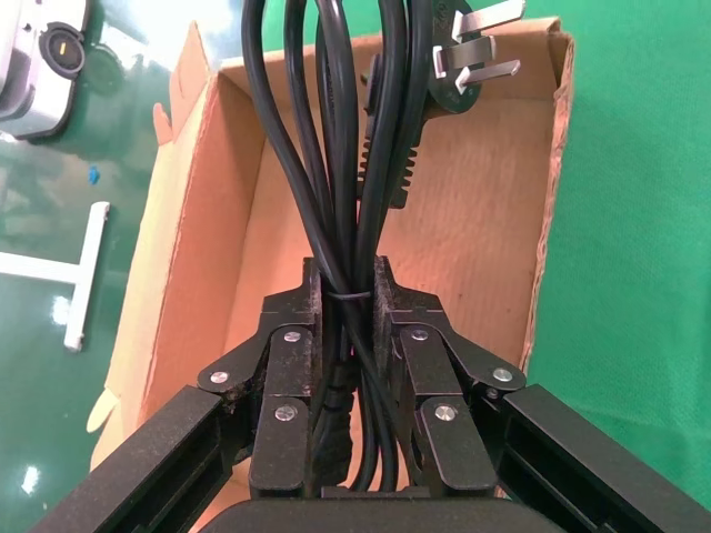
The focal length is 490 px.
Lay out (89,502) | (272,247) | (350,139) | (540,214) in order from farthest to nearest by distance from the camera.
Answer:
(272,247) > (540,214) > (350,139) > (89,502)

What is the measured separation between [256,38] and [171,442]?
11.6 centimetres

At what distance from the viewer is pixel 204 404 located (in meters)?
0.097

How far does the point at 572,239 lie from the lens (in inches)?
8.60

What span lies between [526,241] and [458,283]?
0.035 metres

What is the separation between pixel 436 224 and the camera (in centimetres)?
24.1

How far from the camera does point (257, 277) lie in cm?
27.6

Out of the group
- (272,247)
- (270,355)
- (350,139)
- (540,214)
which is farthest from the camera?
(272,247)

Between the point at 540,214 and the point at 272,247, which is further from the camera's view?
the point at 272,247

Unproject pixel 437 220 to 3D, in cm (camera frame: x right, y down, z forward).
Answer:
(4.0, -2.3, 24.1)

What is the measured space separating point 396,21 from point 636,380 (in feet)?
0.544

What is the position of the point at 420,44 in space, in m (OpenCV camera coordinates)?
(0.017, -0.060, 0.133)

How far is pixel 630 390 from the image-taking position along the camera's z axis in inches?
7.91

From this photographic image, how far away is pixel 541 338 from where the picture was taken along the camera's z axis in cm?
21.9

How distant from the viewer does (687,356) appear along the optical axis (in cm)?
19.4

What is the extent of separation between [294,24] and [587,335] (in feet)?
0.551

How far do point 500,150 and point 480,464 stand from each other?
178 millimetres

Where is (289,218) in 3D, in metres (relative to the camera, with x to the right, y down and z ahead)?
(-0.038, -0.027, 0.272)

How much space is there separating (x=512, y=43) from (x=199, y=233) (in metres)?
0.171

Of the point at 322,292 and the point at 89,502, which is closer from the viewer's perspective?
the point at 89,502

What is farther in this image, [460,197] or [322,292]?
[460,197]

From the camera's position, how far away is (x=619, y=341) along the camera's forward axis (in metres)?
0.205

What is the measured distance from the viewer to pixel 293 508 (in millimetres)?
71
